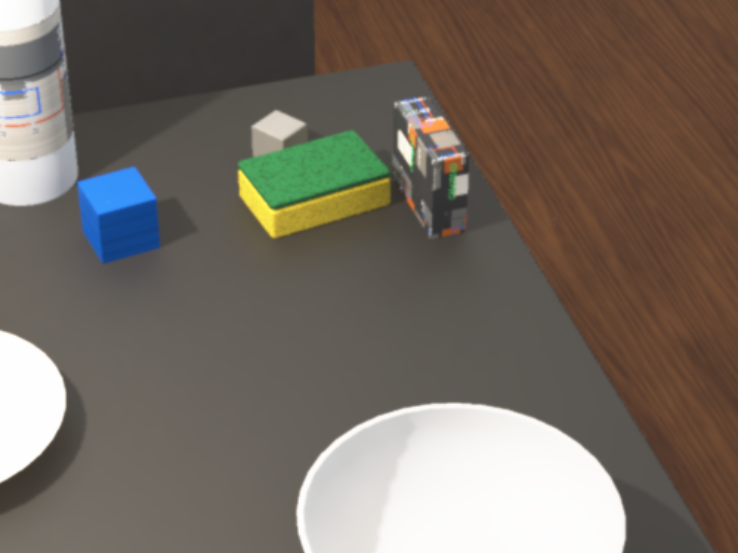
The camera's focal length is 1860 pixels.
Q1. Next: the box at pixel (431, 167) or the spot at pixel (521, 210), which is closer to the camera?
A1. The box at pixel (431, 167).

Q2. What depth does the camera see the spot at pixel (574, 488) at?
A2. 1.09 m.

Q3. Tell me the distance between the camera and the spot at pixel (36, 392).
A3. 1.18 m.

Q4. 0.7 m: is the spot at pixel (635, 509) farther than that from the camera? Yes or no?
A4. Yes.

